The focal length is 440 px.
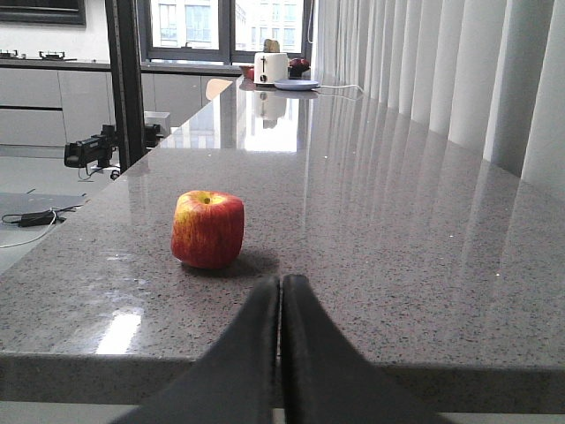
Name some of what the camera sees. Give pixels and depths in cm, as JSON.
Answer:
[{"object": "toaster", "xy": [271, 66], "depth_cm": 219.4}, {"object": "apple", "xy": [209, 230], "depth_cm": 37.8}]

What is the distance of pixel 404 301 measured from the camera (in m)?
0.36

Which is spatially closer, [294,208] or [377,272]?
[377,272]

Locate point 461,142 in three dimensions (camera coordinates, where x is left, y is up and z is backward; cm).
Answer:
(-42.2, 12.6, -104.4)

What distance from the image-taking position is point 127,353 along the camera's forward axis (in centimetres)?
28.9

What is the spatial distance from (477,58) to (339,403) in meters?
1.01

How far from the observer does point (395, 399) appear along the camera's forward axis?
0.07 meters

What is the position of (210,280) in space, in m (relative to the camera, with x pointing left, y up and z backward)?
(0.064, -0.074, -0.381)

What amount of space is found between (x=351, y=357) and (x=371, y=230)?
0.44 metres

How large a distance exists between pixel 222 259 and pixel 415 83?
1.09 meters

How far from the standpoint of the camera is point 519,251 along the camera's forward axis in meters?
0.47

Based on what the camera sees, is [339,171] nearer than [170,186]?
No

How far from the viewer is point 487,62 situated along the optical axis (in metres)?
0.90

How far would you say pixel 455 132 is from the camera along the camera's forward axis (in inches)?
41.69

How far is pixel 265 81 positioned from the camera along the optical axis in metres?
2.23

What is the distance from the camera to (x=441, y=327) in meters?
0.33

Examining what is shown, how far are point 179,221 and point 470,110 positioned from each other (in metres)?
0.82
